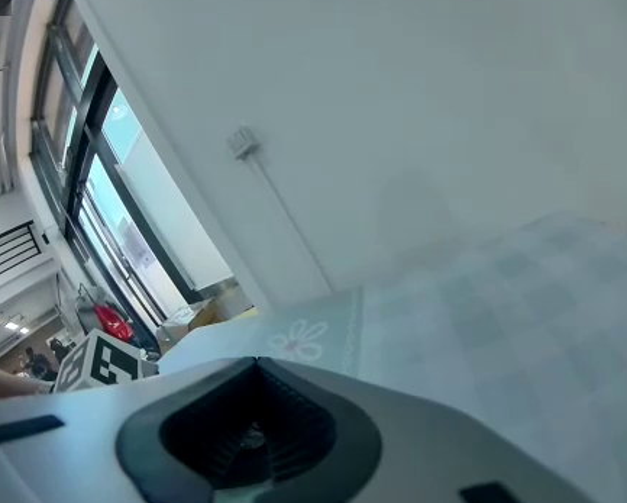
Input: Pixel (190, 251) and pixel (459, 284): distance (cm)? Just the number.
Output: 158.1
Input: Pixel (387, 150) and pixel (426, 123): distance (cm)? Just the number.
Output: 12.4
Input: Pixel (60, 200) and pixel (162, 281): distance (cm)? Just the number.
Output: 220.3
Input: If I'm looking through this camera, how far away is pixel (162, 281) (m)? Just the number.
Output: 1.697
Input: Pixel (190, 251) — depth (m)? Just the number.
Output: 1.435
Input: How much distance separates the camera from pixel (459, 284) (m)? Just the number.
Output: 0.327
